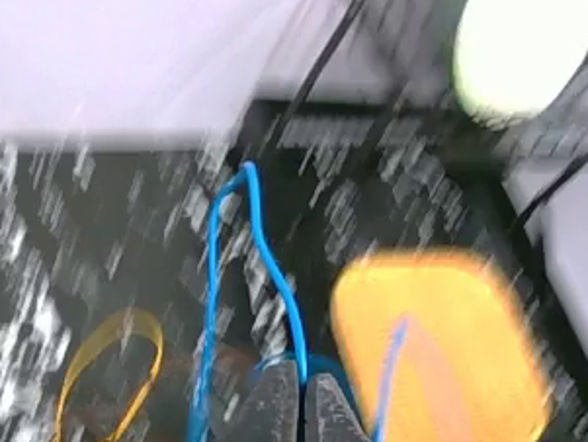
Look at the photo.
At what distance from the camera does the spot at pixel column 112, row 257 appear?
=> 66.8cm
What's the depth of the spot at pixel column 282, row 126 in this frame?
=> 74.7cm
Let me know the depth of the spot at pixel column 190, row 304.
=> 67.3cm
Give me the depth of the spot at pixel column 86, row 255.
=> 66.0cm
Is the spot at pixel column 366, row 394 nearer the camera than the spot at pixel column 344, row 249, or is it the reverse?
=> the spot at pixel column 366, row 394
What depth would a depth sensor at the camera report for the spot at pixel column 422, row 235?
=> 83.2cm
